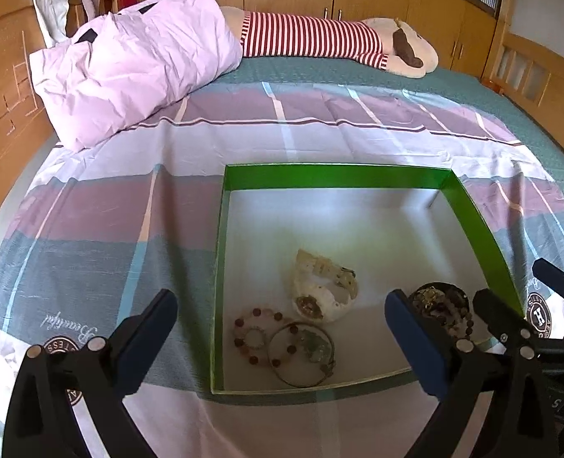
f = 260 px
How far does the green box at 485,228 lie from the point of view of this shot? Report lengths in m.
roughly 0.218 m
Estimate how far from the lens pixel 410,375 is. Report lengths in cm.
roughly 19.3 cm
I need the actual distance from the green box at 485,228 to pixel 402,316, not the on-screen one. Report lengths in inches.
roughly 8.7 in
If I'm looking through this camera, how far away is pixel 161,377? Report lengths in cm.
roughly 18.5 cm
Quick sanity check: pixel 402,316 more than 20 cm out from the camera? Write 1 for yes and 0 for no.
0
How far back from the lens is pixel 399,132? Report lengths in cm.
roughly 45.8 cm
